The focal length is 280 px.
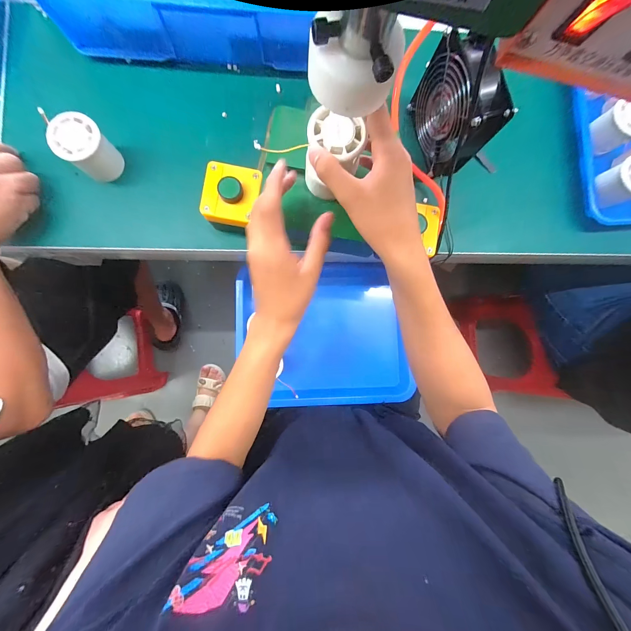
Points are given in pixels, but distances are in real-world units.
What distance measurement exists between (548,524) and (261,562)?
0.225 meters

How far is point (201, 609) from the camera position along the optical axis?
194mm

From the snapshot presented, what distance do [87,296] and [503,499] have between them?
76.5cm

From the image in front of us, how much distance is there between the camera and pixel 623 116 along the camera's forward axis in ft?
1.224

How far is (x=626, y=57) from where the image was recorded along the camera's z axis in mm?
123

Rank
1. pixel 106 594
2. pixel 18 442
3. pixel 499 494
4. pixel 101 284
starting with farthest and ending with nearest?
pixel 101 284, pixel 18 442, pixel 499 494, pixel 106 594

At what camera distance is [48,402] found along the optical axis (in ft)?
1.354

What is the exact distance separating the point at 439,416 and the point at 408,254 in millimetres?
221

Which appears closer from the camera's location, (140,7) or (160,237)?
(140,7)

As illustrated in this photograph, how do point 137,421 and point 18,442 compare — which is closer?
point 18,442

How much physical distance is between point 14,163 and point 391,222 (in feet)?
1.482

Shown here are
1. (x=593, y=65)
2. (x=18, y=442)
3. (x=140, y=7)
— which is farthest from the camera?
(x=18, y=442)

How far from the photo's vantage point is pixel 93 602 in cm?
18.9

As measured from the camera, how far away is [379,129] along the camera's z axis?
244 mm

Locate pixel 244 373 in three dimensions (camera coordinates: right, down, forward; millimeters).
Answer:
(-86, 70, 333)

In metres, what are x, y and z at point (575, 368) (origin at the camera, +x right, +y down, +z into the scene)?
(0.602, 0.122, 0.637)

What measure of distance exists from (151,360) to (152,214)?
0.555 m

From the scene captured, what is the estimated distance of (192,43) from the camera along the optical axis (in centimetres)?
37.5

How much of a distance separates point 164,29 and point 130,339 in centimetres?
99.4

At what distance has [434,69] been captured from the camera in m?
0.344

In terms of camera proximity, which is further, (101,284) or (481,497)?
(101,284)

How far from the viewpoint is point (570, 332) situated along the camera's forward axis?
0.620 meters

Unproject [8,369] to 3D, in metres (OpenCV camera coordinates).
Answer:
(-0.394, 0.069, 0.353)
